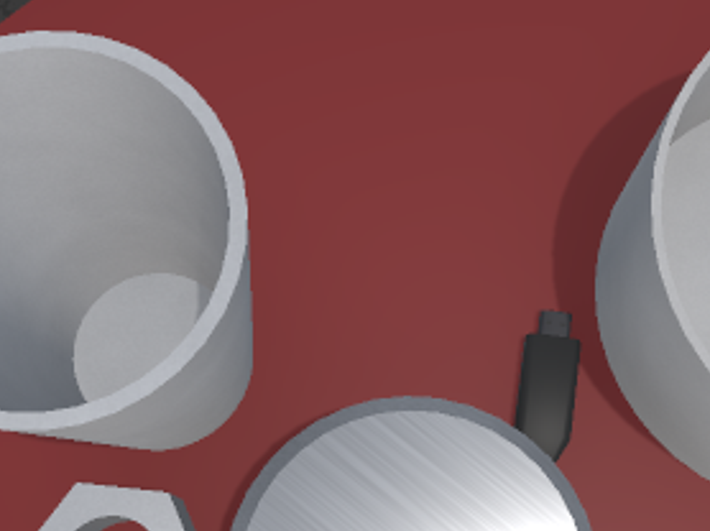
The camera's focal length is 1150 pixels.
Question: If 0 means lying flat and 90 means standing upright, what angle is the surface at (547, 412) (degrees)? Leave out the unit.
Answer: 0

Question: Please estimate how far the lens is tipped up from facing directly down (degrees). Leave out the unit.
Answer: 16

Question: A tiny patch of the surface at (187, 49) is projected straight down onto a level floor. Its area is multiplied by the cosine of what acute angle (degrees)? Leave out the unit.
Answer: 0

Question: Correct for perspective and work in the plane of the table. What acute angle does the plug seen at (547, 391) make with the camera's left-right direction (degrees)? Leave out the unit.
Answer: 82

